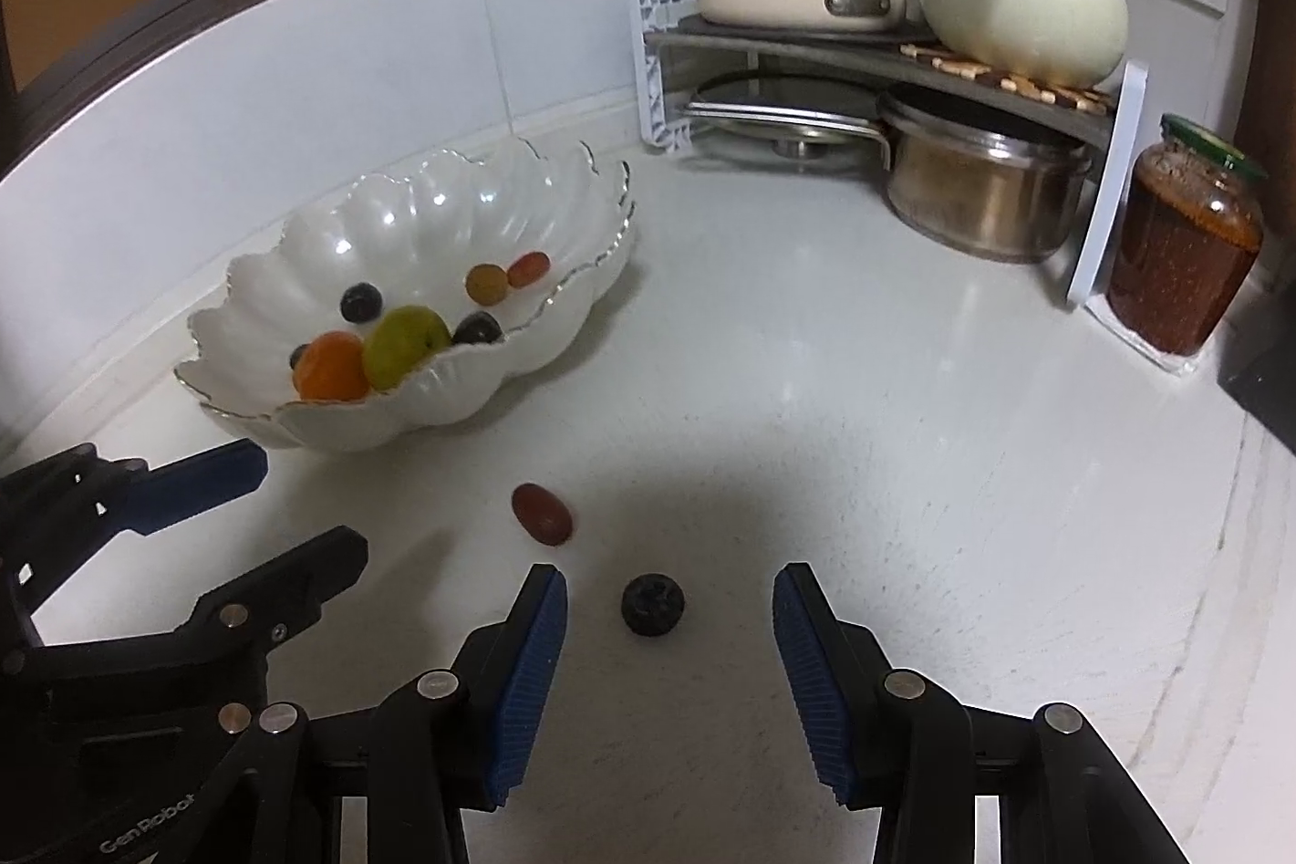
Query: How wide should I open the fingers to get around the dark round berry at column 653, row 603, in centimeters?
Result: 2.1 cm
